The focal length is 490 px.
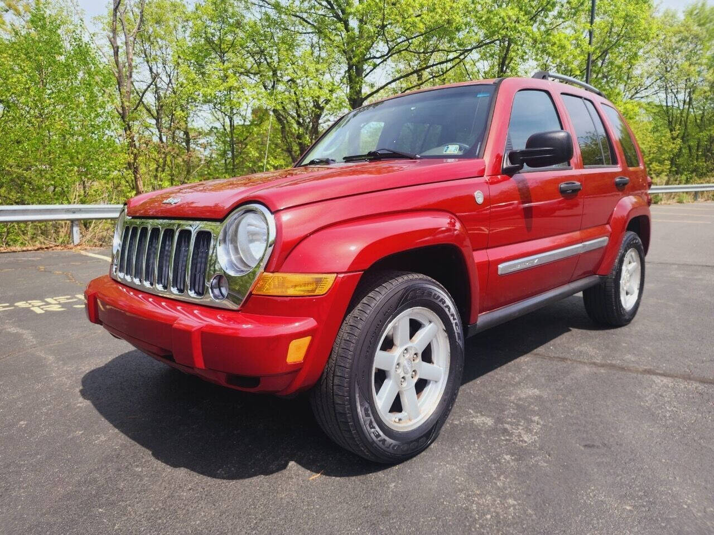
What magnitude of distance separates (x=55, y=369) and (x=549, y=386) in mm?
3176

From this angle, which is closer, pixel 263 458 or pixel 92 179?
pixel 263 458

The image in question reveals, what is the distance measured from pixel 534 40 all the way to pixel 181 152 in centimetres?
1492

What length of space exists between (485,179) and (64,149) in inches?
449

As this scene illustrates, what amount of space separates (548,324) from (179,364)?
3301 mm

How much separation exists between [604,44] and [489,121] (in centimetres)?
2770

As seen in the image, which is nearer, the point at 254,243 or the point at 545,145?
the point at 254,243

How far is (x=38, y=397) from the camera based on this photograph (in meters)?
2.84

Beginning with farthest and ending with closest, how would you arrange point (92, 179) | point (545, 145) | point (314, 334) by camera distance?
point (92, 179) > point (545, 145) > point (314, 334)

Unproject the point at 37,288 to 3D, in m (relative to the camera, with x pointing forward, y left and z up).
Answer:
(5.68, 3.70, -0.24)

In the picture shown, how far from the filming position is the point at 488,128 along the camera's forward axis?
109 inches

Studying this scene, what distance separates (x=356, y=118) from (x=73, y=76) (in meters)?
10.9

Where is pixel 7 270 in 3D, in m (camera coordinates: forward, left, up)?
(6.82, 4.85, -0.03)

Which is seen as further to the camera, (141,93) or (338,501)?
(141,93)

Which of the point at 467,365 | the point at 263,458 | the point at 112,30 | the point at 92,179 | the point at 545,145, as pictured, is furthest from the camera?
the point at 112,30

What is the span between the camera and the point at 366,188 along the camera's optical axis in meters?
2.09

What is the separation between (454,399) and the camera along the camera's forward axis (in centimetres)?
237

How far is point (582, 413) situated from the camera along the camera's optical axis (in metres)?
2.58

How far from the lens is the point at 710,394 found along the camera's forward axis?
110 inches

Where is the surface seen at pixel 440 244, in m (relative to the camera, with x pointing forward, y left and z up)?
(2.30, -0.39, 0.11)

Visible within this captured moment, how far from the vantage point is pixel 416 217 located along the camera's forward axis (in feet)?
7.20

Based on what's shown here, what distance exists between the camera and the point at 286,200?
1.88m

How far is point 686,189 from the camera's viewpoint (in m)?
21.4
